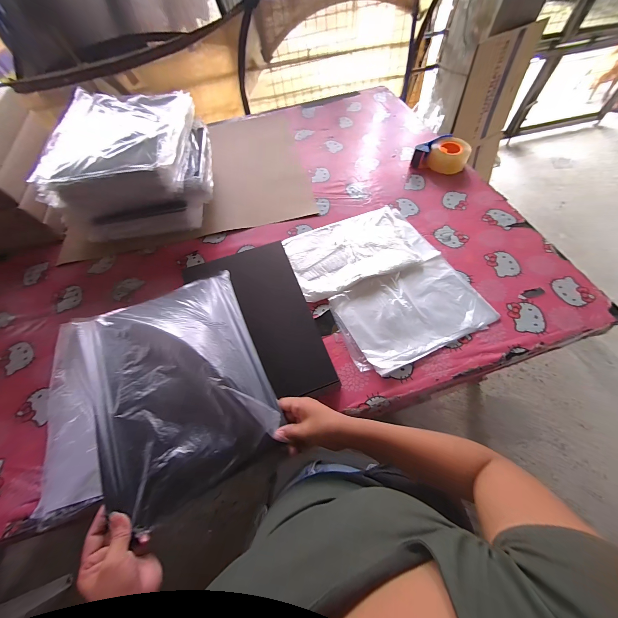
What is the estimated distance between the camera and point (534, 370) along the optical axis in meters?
1.36

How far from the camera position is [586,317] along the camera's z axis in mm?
577

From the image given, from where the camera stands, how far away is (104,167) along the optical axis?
2.012 feet

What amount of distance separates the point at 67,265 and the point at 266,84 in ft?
4.76

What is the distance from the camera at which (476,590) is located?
0.15 meters

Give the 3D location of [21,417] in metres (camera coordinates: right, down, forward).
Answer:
(-0.590, 0.222, 0.536)

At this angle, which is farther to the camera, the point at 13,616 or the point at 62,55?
the point at 62,55

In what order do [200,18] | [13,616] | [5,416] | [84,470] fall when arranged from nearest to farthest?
[84,470], [5,416], [13,616], [200,18]

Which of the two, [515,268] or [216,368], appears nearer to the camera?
[216,368]

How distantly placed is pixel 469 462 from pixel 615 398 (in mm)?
1605

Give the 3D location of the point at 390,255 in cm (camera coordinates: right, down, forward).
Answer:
(20.8, -13.6, 66.8)

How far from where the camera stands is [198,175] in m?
0.70

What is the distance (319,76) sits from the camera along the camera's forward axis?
154.0cm

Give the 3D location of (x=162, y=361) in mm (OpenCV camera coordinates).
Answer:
(-251, 90, 447)

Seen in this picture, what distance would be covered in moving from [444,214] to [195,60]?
60.23 inches

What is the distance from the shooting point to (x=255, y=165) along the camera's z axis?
0.87m

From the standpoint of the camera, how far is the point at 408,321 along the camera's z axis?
0.59 meters

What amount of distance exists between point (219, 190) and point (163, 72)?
3.738ft

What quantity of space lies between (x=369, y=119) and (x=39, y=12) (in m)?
1.48

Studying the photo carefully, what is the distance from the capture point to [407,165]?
2.855 feet

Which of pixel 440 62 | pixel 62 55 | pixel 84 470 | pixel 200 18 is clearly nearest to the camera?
pixel 84 470

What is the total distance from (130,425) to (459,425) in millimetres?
1380

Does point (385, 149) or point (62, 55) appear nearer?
point (385, 149)
